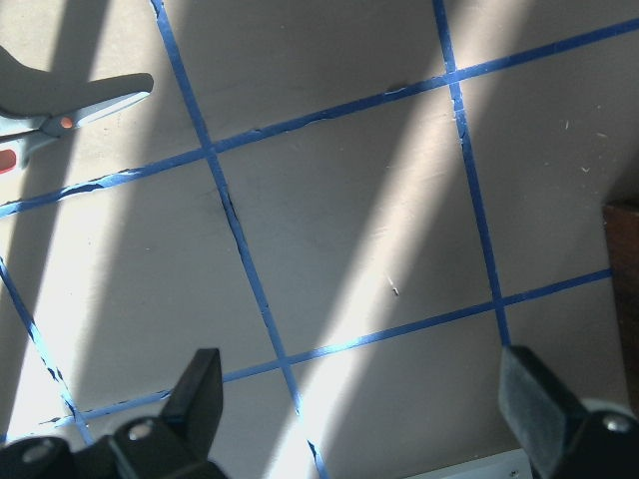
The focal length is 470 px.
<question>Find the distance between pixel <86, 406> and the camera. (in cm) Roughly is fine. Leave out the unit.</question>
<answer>50</answer>
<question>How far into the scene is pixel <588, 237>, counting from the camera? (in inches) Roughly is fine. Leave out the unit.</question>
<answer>19</answer>
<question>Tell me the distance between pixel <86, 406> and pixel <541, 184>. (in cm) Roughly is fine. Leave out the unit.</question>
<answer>53</answer>
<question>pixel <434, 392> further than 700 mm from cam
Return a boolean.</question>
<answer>false</answer>
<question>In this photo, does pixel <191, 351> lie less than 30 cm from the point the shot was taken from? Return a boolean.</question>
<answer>false</answer>
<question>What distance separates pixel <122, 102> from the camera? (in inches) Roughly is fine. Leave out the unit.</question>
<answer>17</answer>
